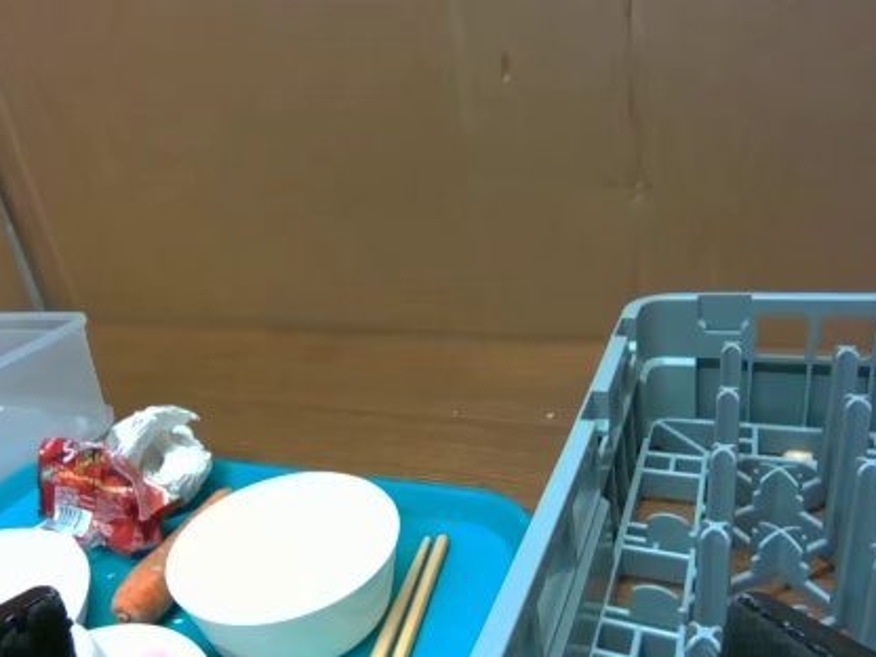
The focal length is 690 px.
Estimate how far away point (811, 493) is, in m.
0.375
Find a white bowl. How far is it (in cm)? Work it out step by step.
Pixel: (281, 565)
Endpoints: (202, 630), (393, 502)
Span in the image = sqrt((393 - 202)^2 + (630 - 502)^2) = 230 px
Physical span ≈ 11.2 cm
Depth = focal length * physical span / span in the image = 690 * 11.2 / 230 = 33.6 cm
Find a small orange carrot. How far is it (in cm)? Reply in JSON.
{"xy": [140, 603], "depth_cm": 35.8}
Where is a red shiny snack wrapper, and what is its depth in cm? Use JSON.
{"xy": [102, 506], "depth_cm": 45.7}
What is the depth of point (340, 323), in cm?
76.1
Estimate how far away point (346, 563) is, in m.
0.333
